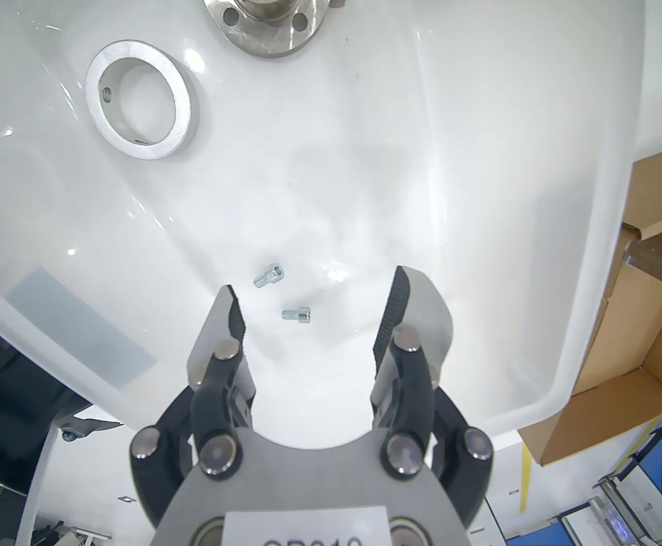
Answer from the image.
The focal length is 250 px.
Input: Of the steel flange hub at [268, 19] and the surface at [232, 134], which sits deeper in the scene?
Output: The surface at [232, 134].
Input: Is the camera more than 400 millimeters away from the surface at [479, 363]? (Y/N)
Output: N.
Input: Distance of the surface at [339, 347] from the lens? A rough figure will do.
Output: ~233 millimeters.
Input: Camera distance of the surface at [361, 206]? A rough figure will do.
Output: ~161 millimeters.
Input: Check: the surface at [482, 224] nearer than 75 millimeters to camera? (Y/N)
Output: N.
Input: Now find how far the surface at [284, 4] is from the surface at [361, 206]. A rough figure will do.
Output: ~104 millimeters.
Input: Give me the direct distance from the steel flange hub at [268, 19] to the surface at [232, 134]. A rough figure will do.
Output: ~55 millimeters.
